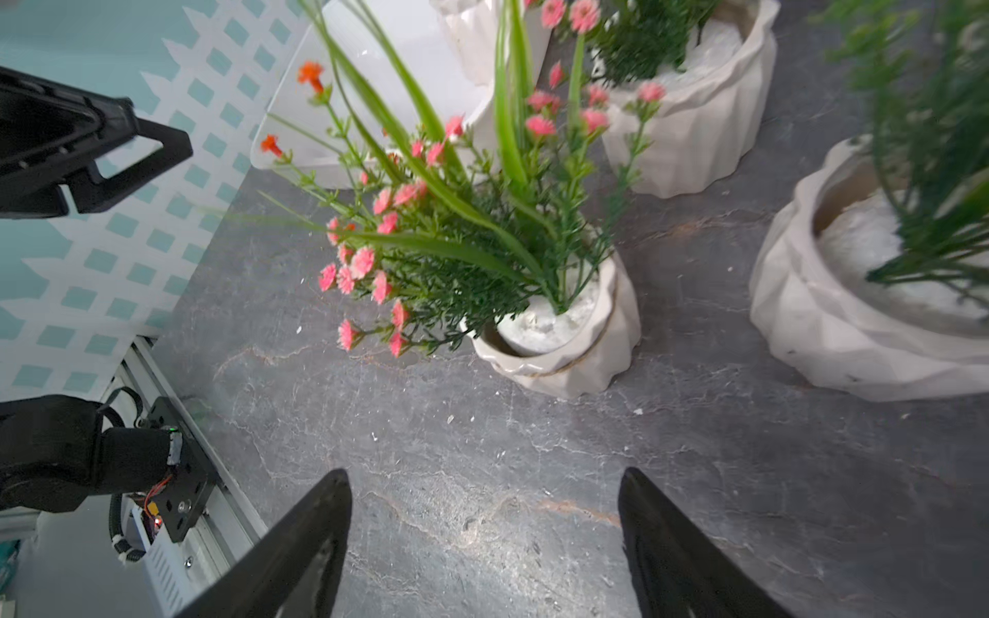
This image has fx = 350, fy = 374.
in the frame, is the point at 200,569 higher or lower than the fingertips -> Lower.
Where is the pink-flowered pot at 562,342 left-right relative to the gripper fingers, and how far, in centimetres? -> Right by 3.6 centimetres.
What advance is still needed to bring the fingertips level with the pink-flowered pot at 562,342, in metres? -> Approx. 0.082 metres.
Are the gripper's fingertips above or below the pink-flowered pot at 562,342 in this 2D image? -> Below.
